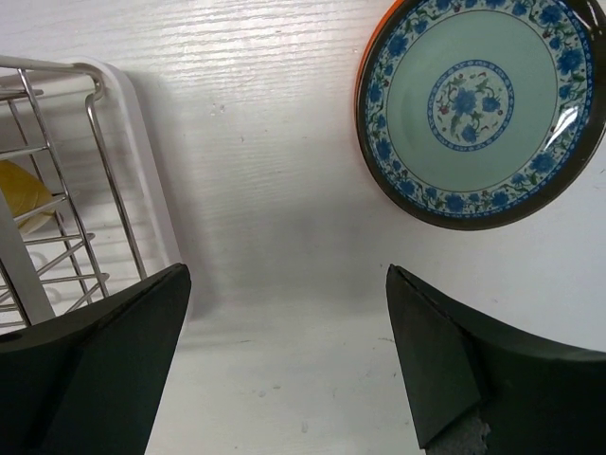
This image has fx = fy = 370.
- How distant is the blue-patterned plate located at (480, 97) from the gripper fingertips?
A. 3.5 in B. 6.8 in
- B
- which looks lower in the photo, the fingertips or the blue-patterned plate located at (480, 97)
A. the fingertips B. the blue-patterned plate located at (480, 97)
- A
